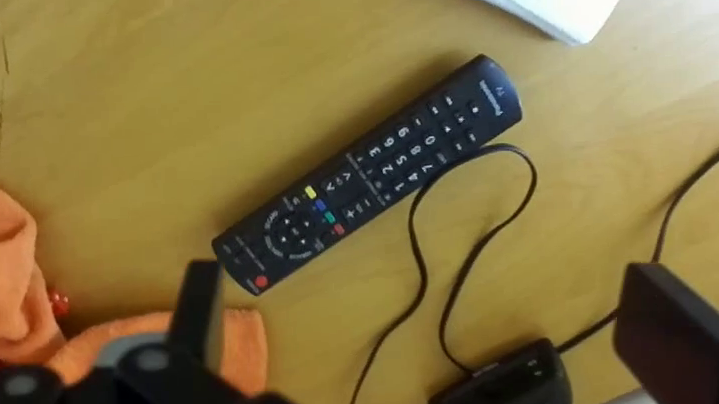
depth of the black remote control at pixel <368, 174> ... 46.2 cm
the point at <483, 178> distance from viewpoint ... 50.9 cm
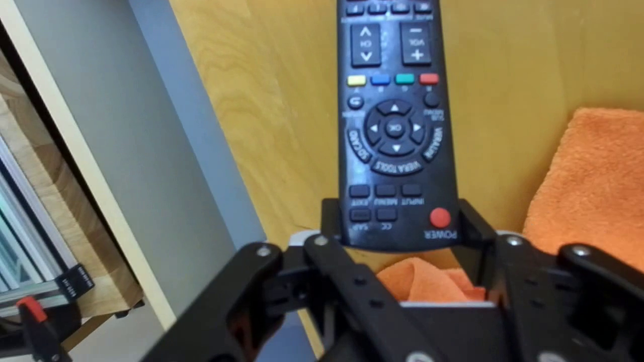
depth of the black remote control at pixel <398, 125> ... 15.4 cm
the point at <170, 90> distance from viewpoint ... 61.0 cm
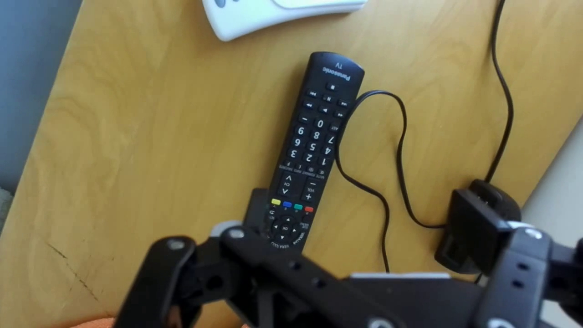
depth of the black remote control at pixel <314, 141> ... 29.6 cm
the point at <292, 260> distance from viewpoint ... 9.3 cm
